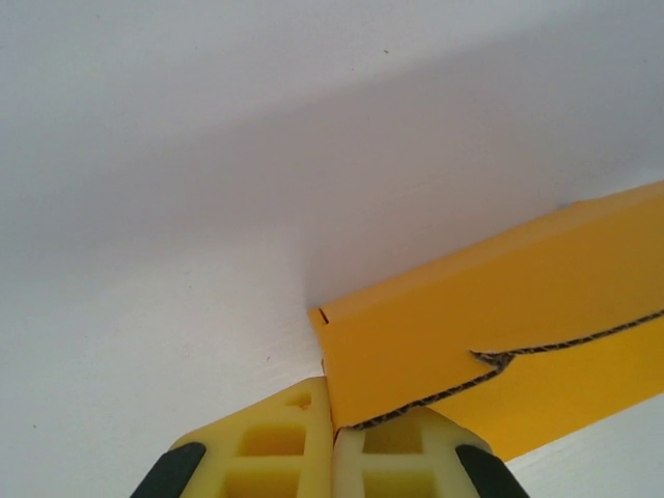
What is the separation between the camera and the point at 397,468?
0.058m

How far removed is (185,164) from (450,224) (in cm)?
13.9

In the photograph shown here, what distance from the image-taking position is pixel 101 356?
0.197 metres

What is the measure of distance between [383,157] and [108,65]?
145mm

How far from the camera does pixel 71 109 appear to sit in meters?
0.199

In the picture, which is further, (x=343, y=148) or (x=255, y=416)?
(x=343, y=148)

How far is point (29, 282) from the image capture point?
0.195 meters

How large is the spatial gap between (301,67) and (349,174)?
60 millimetres

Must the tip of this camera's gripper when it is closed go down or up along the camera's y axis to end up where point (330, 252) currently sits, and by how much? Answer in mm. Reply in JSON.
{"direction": "up", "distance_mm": 33}

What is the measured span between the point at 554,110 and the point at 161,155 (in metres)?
0.208

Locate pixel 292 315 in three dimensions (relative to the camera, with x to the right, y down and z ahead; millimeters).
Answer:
(-18, 33, 204)

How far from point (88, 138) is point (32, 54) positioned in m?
0.049

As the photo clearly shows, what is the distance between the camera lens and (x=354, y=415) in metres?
0.072

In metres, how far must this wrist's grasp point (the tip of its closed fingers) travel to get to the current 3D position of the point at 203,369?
0.127

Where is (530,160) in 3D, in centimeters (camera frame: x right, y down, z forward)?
(10.8, -4.7, 21.6)

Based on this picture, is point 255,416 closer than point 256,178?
Yes

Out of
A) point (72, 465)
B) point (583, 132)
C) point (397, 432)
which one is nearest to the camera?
point (397, 432)

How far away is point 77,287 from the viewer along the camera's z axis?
197mm

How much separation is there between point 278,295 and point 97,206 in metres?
0.099

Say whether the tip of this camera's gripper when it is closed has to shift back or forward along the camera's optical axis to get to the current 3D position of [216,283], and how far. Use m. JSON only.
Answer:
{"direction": "forward", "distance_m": 0.109}

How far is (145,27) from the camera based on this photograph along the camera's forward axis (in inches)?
7.98

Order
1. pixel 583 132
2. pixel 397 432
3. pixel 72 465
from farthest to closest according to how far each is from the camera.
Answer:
1. pixel 583 132
2. pixel 72 465
3. pixel 397 432

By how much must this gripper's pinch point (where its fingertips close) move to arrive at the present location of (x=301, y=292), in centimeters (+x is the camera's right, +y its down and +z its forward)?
(-1.5, -1.3, 11.2)

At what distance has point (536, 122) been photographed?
21.7 cm

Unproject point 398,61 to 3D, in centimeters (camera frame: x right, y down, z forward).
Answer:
(3.7, -9.8, 21.2)

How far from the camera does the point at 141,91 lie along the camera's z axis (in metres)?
0.202

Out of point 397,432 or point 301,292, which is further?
point 301,292
